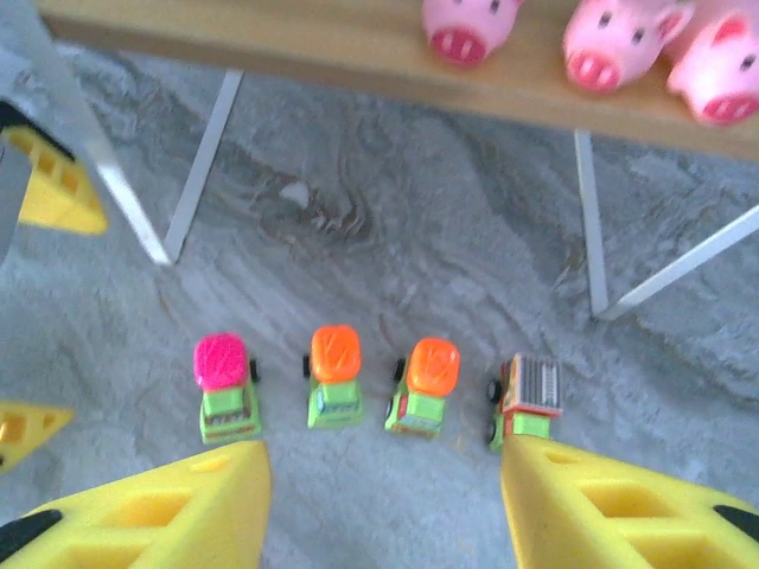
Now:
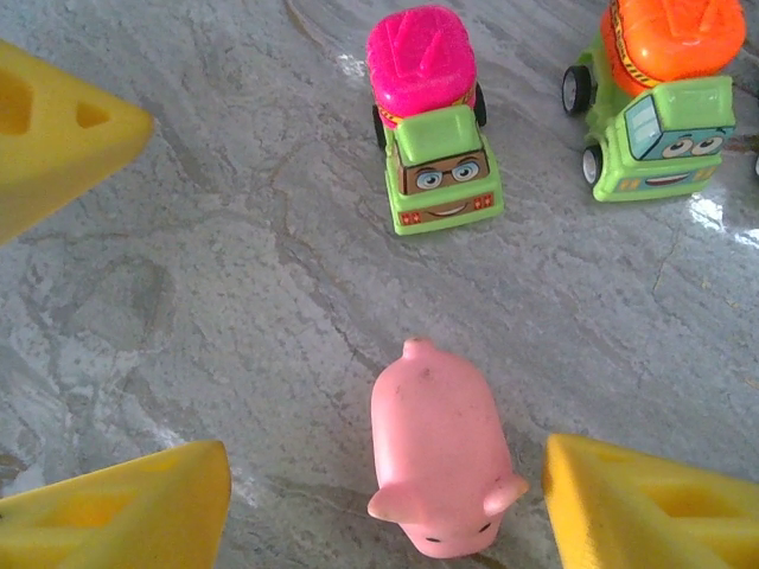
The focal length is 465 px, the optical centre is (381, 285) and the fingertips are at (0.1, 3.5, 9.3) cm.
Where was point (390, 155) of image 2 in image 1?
[203, 401]
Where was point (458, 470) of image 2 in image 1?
out of view
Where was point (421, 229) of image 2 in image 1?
[216, 440]
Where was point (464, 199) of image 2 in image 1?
[237, 428]
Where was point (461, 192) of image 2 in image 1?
[235, 425]
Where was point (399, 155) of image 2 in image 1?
[204, 408]
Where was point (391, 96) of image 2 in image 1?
[202, 379]
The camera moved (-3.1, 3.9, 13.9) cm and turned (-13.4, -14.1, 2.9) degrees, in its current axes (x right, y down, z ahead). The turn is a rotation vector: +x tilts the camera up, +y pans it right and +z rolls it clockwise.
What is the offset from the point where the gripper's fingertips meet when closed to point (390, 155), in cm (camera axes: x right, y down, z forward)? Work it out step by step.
Match in image 1: (203, 401)
Lens distortion: small
With the camera's turn undone = (203, 401) rotated by (13.4, 14.1, -2.9) degrees = (332, 291)
Parallax in y = 291 − 155 = 136 px
Pixels from centre = 291 − 285 = 6 px
Depth = (focal length × move down − pixels from centre × move ahead) ÷ parallax = (465 × 3.9 − 6 × 13.9) ÷ 136 = (1813.5 − 83.4) ÷ 136 = 1730.1 ÷ 136 = 12.7 cm
Right of the camera = (x − centre x) × depth ÷ focal length = (390 − 381) × 12.7 ÷ 465 = 0.2 cm
Down from the camera = (y − centre y) × depth ÷ focal length = (155 − 285) × 12.7 ÷ 465 = -3.6 cm
From the fingertips = (right, down, depth) − fingertips = (0.2, -3.6, 12.7) − (0.1, 3.5, 9.3) = (0.1, -7.1, 3.4) cm
Between the fingers? no
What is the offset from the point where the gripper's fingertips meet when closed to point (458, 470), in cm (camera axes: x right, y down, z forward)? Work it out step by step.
Match in image 1: out of view, so can't triangulate
Estimated depth ≈ 9.6 cm
Right of the camera = (x − centre x) × depth ÷ focal length = (458 − 381) × 9.6 ÷ 465 = 1.6 cm
Down from the camera = (y − centre y) × depth ÷ focal length = (470 − 285) × 9.6 ÷ 465 = 3.8 cm
From the fingertips = (right, down, depth) − fingertips = (1.6, 3.8, 9.6) − (0.1, 3.5, 9.3) = (1.5, 0.3, 0.3) cm
Between the fingers? yes
